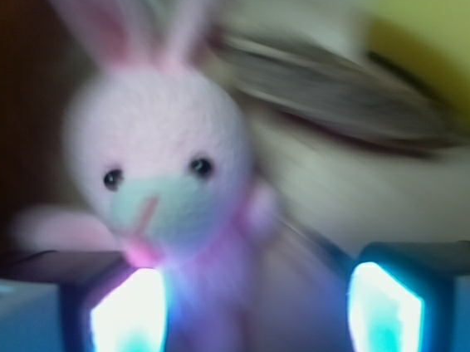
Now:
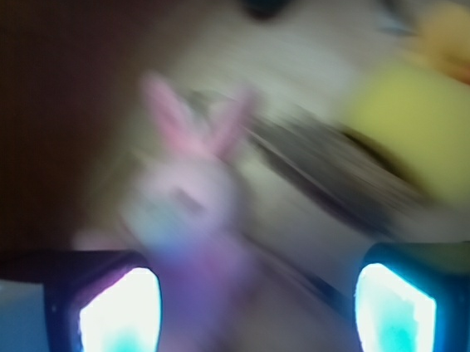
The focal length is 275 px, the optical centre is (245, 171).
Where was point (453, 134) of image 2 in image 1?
[458, 5]
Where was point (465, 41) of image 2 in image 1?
out of view
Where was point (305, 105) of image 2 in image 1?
[283, 11]
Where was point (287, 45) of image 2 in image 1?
out of view
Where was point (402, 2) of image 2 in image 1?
out of view
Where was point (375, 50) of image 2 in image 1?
out of view
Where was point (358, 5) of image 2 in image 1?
out of view
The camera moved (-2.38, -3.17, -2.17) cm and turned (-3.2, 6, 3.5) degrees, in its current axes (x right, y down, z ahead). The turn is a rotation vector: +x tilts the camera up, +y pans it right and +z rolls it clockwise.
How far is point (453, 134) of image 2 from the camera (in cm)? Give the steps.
Match in image 1: (458, 5)
Lens distortion: too large to triangulate
Depth by eye ≈ 7.9 cm
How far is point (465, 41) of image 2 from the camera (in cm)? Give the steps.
Match in image 1: out of view, so can't triangulate
Depth by eye ≈ 8.1 cm
